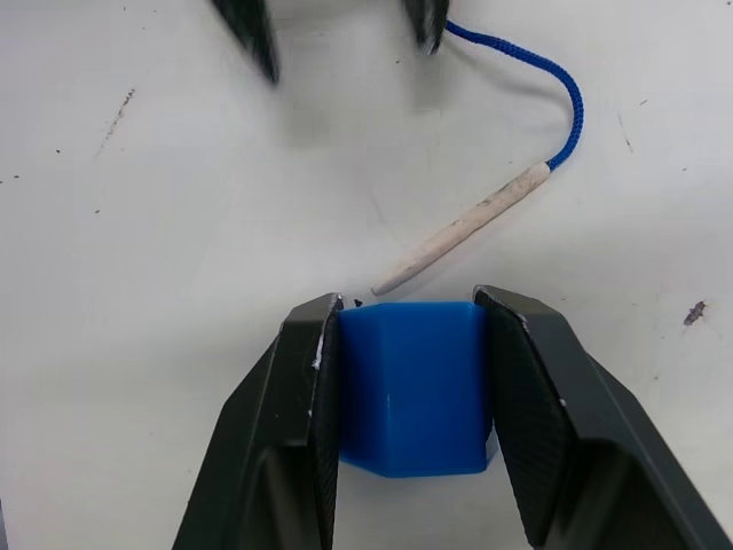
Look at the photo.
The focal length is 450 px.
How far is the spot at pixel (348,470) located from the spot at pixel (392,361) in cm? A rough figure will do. 3
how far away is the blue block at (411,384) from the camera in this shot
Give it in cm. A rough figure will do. 8
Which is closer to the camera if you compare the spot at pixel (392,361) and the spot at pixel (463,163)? spot at pixel (392,361)
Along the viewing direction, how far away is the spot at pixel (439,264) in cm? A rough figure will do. 10
